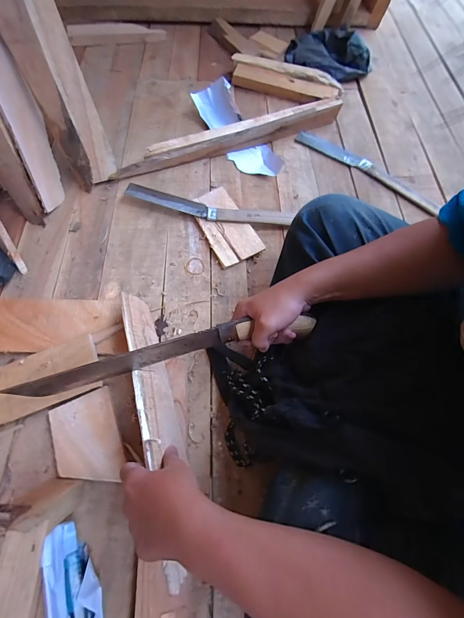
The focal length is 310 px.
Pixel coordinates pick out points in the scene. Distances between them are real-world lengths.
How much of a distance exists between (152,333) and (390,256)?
1.206 feet

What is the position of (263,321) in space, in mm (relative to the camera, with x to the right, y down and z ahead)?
(36, 9, 394)

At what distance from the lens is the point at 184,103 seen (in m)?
0.751

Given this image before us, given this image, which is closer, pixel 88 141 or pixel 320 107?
pixel 88 141

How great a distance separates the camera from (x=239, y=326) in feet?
1.379

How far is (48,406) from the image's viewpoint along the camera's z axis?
0.486 m

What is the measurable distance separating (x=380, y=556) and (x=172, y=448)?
0.776 ft

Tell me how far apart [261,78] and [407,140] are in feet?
1.408

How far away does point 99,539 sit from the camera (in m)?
0.463

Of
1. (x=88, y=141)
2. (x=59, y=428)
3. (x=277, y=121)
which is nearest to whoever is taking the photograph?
(x=59, y=428)

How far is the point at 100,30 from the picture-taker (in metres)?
0.805

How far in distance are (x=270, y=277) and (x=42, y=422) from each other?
46.6 centimetres

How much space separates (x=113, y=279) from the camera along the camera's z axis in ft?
1.905

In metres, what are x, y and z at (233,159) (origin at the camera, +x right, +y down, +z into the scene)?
(0.002, -0.375, 0.705)

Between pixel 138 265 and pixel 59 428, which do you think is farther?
pixel 138 265

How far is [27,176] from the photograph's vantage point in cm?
52.6

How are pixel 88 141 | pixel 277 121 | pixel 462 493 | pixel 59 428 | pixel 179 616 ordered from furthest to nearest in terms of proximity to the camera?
1. pixel 277 121
2. pixel 88 141
3. pixel 59 428
4. pixel 179 616
5. pixel 462 493

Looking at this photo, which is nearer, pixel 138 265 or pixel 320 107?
pixel 138 265

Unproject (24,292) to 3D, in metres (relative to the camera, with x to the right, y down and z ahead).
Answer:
(-0.397, -0.037, 0.552)

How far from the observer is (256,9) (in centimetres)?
87.5

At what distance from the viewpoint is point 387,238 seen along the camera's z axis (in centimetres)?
39.0

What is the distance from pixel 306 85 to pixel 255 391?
0.808m

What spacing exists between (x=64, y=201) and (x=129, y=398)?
1.442 ft
